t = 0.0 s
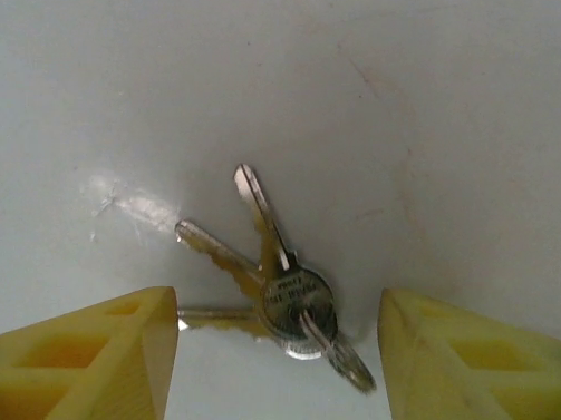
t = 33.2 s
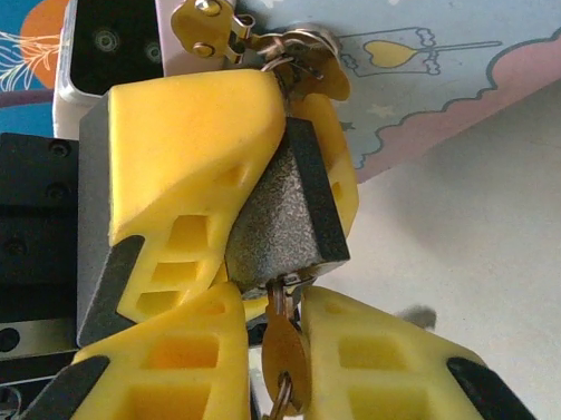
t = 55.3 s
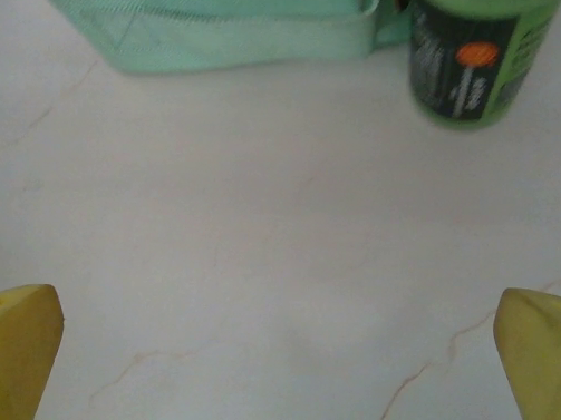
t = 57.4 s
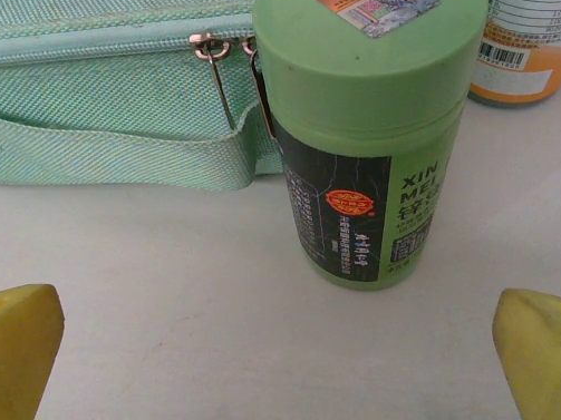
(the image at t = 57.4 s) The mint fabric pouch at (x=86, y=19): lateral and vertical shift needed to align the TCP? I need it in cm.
6.1 centimeters to the left, 4.8 centimeters up
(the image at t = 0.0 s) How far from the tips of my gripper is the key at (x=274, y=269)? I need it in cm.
approximately 0.9 centimeters
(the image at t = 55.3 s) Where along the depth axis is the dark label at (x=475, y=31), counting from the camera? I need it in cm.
approximately 14.2 centimeters
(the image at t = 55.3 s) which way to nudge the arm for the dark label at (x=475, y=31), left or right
right
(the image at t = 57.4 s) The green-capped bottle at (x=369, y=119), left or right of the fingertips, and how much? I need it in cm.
1.8 centimeters to the right
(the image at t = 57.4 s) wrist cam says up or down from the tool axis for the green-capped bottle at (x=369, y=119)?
up
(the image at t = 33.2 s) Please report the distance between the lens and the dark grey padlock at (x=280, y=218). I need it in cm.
approximately 7.7 centimeters
